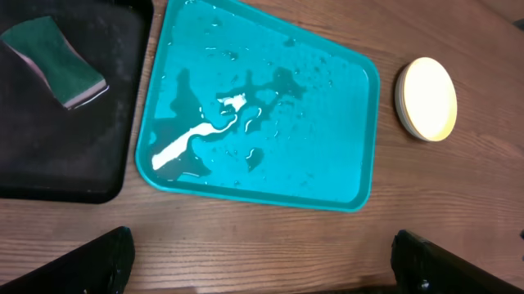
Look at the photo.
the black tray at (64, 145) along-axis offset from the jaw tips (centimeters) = 21.5
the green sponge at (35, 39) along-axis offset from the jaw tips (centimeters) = 24.1
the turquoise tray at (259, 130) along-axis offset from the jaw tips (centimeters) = 32.6
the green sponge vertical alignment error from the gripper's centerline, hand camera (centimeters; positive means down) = -5.2
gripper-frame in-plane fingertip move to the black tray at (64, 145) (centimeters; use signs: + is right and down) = [-24.0, 6.6]
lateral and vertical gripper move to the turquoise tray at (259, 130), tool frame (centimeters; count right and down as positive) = [-0.6, 9.1]
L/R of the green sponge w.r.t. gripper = left
